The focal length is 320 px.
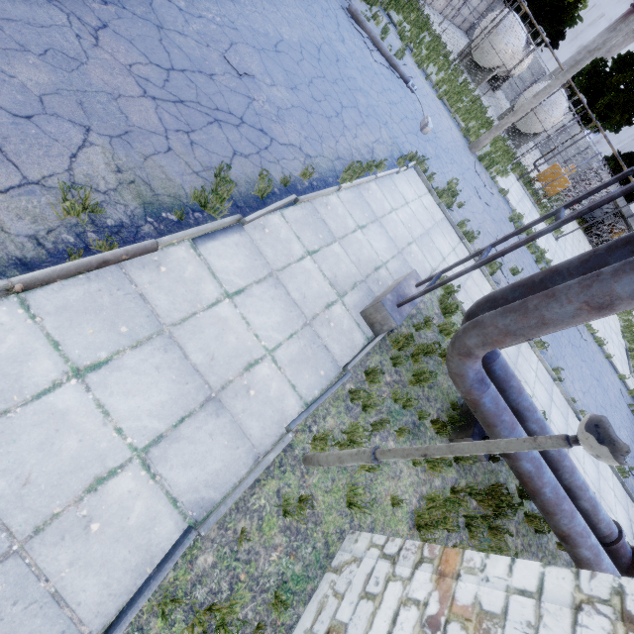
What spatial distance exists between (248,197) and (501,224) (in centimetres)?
1377

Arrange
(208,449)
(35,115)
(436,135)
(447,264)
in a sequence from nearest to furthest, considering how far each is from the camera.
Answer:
(208,449) → (35,115) → (447,264) → (436,135)

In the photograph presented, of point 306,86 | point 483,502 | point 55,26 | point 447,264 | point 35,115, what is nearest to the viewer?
point 35,115

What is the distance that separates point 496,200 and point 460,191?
577cm

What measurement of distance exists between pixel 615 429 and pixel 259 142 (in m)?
17.9

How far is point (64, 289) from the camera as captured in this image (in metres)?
3.40

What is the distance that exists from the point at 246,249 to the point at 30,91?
3.20 metres

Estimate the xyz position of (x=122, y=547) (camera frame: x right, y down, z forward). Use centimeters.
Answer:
(-179, 212, 292)

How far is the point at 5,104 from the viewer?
373 cm

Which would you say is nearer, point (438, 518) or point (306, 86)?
point (438, 518)

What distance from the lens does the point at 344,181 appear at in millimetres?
7465

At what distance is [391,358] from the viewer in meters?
6.16

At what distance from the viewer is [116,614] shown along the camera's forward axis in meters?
2.74

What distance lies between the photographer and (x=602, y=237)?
32312 mm

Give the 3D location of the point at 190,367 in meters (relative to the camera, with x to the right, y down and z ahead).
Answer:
(-1.55, 0.61, 3.89)

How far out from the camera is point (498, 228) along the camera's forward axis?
47.0ft

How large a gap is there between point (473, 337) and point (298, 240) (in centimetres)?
347

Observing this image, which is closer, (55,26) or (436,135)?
(55,26)

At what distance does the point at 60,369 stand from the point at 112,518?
1502 millimetres

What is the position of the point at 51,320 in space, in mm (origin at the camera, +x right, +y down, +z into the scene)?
(-2711, 35, 3230)

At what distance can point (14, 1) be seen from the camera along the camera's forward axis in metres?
4.29

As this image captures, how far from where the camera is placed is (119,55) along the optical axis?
5012 millimetres

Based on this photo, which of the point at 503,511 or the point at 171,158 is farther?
the point at 503,511
